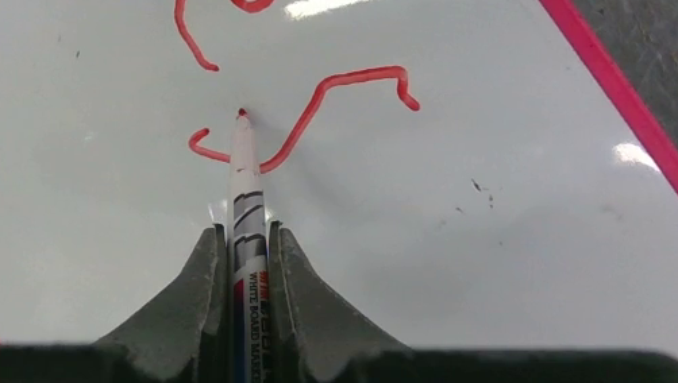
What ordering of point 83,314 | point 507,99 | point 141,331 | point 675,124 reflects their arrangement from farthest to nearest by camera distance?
point 675,124 > point 83,314 > point 507,99 > point 141,331

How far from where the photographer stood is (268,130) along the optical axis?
0.620 ft

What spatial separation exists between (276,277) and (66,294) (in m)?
0.163

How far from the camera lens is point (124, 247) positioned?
0.729 feet

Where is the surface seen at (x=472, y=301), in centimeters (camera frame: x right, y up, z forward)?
(4.2, -3.5, 19.6)

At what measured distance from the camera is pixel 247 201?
0.150 metres

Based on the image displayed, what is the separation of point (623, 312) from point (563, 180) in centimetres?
4.5

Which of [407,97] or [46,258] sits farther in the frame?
[46,258]

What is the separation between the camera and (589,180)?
0.172 metres

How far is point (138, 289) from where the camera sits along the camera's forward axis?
0.749 ft

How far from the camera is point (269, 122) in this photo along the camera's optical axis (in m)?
0.188

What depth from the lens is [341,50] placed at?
0.174m

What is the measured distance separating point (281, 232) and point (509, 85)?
3.06 inches

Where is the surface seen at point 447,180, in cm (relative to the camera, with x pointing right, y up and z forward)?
(3.2, 0.4, 18.2)

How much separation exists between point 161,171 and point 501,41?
0.393ft

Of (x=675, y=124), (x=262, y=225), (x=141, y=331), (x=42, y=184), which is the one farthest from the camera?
(x=675, y=124)

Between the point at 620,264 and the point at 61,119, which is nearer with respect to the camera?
the point at 620,264

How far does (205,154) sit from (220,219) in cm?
2.5

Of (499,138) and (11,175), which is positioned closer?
(499,138)

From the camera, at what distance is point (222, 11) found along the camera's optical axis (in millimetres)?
177

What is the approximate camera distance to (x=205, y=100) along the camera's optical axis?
0.190 m

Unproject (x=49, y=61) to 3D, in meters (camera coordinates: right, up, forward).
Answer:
(-0.105, 0.047, 0.197)

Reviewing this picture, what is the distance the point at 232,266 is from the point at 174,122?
0.078 m
